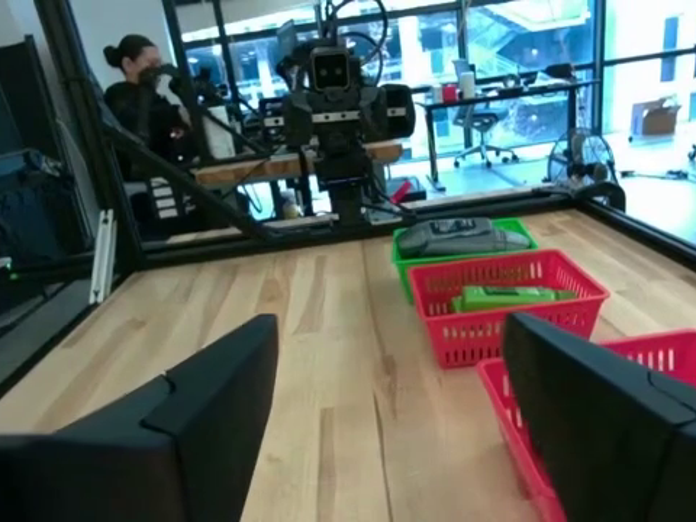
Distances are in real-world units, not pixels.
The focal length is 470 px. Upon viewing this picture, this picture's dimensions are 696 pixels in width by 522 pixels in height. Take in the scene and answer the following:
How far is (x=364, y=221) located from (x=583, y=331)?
1.445 ft

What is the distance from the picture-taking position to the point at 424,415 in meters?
0.355

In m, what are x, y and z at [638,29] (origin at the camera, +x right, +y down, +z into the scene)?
(2.084, -1.657, 3.310)

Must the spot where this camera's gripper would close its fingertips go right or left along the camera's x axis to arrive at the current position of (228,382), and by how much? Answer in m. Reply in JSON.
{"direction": "left", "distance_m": 0.031}

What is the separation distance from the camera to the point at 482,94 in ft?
10.721

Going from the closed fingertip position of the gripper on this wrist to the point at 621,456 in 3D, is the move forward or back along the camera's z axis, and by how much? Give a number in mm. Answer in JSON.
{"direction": "back", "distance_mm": 42}

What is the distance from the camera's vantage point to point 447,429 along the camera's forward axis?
338 mm

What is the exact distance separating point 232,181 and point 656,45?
331.9 centimetres

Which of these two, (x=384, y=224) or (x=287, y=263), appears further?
(x=384, y=224)

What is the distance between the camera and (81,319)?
62.0cm

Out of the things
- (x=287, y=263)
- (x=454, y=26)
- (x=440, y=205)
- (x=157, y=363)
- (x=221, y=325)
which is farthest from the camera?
(x=454, y=26)

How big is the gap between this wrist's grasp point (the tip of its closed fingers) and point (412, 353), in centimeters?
33.8

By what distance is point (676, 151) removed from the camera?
3.566 meters

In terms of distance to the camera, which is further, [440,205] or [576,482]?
[440,205]

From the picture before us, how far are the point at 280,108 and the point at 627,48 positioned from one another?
3.731 m

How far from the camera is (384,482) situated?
0.302 meters

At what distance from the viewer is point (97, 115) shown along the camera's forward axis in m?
0.689

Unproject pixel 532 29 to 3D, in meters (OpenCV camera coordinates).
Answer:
(1.317, -1.648, 3.315)

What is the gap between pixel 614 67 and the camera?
11.149ft

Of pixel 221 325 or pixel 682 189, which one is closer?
pixel 221 325

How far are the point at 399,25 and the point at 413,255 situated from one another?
3237mm

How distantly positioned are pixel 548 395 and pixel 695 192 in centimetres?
413.9

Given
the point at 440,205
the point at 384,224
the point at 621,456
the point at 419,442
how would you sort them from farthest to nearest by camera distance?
the point at 440,205 → the point at 384,224 → the point at 419,442 → the point at 621,456

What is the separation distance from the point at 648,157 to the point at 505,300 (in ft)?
13.044

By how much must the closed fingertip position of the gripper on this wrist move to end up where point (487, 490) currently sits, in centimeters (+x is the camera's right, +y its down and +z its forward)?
(7.3, 12.1, 17.5)

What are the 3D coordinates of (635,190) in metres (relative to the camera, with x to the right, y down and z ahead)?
(2.197, -0.537, 3.544)

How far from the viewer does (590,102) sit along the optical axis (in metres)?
3.481
